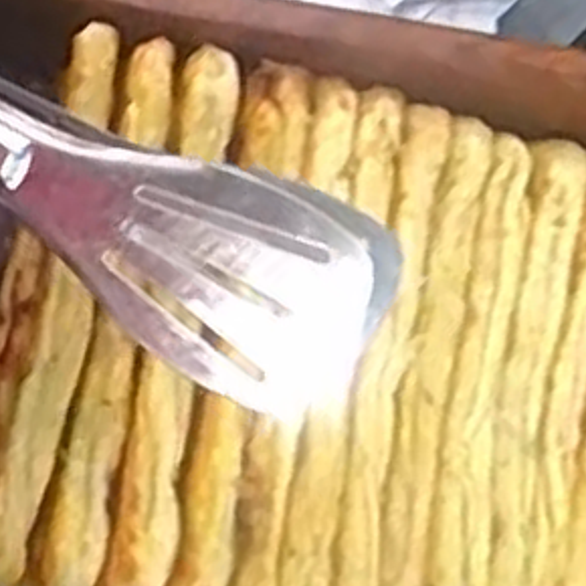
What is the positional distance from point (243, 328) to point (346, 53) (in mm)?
155

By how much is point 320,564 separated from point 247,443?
1.58 inches

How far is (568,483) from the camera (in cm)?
38.8

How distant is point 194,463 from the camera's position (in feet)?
1.234

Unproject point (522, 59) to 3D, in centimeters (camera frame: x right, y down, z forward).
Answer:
(6.7, -6.9, 39.2)

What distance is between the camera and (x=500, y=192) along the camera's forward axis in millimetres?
408

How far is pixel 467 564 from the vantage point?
1.227 ft

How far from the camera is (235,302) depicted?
0.271m

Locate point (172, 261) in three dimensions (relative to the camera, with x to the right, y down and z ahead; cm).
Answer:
(-2.5, -0.7, 27.2)

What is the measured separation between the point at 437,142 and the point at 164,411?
0.117 meters

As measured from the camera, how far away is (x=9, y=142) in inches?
11.11

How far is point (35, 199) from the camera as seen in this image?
0.280m

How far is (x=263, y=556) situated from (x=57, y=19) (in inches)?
6.91

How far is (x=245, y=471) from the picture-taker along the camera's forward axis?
37.8cm

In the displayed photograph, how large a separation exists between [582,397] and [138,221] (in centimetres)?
17.4

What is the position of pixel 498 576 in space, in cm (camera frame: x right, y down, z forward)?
(5.7, 8.0, 37.8)

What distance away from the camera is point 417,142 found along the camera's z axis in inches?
15.77

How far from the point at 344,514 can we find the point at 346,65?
0.136 metres
